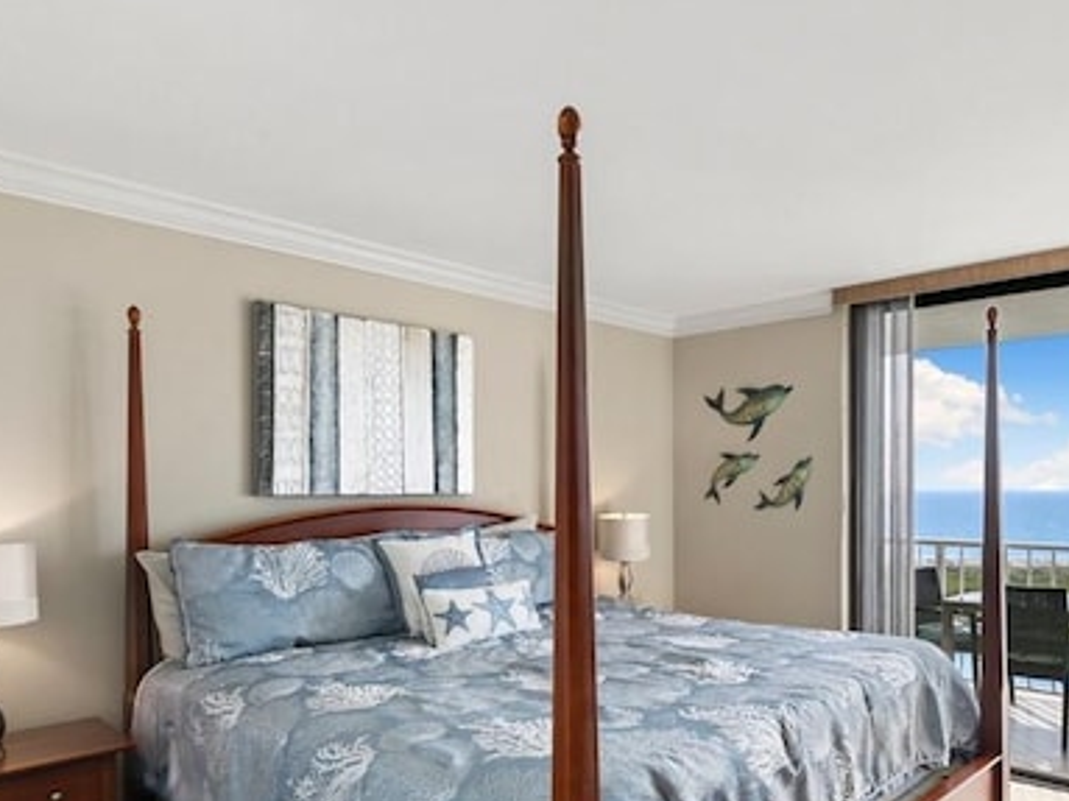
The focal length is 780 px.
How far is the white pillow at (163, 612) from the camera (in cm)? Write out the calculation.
Opposite edges: (151, 549), (175, 660)
True size ~ 38.1 cm
Size in the image = sqrt((175 - 151)**2 + (660 - 549)**2) = 114 px
Depth = focal length * true size / size in the image = 780 * 38.1 / 114 = 260.7 cm
